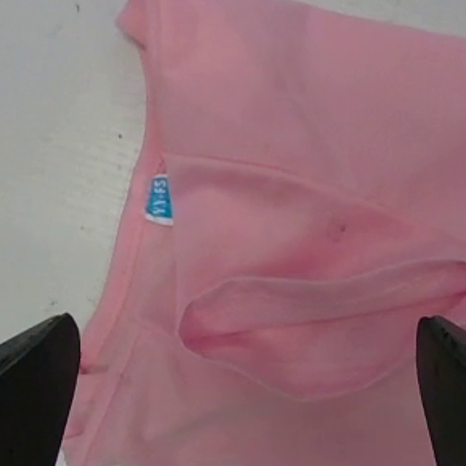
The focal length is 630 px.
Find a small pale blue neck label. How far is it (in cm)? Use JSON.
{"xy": [159, 198], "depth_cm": 31.5}
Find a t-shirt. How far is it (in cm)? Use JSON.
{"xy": [434, 185], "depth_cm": 30.6}
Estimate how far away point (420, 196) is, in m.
0.31
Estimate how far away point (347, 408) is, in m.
0.31
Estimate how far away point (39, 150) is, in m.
0.32
